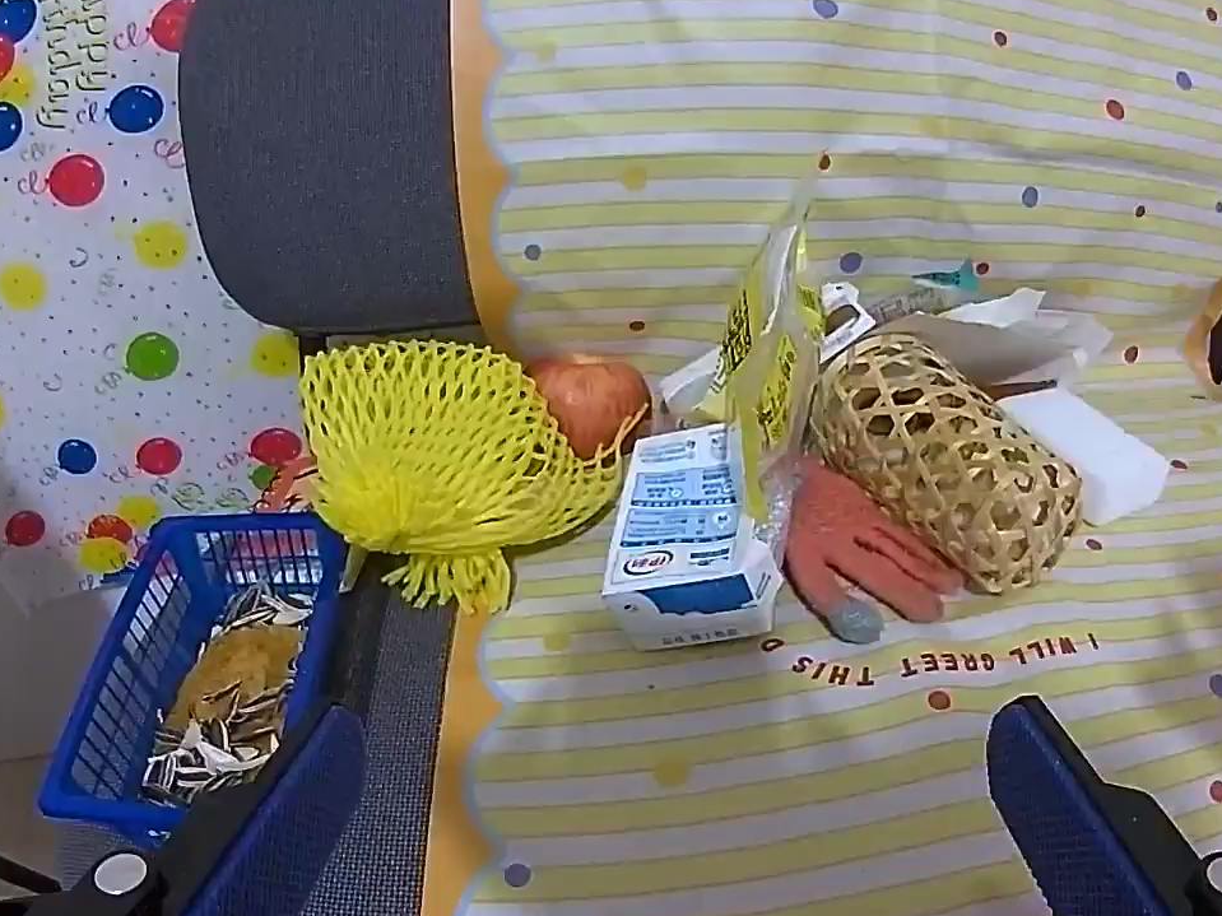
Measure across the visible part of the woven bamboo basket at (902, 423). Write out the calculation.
True size ≈ 6.9 cm
Opposite edges: (898, 516), (991, 404)
Apparent size = √((991 - 898)² + (516 - 404)²) = 146 px
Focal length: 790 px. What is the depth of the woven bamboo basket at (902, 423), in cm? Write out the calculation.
Depth = focal length · true size / apparent size = 790 · 6.9 / 146 = 37.3 cm
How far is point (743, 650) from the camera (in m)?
0.34
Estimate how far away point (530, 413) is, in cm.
39.4
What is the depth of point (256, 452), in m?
0.62
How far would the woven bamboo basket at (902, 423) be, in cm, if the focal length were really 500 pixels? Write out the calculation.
Depth = focal length · true size / apparent size = 500 · 6.9 / 146 = 23.6 cm
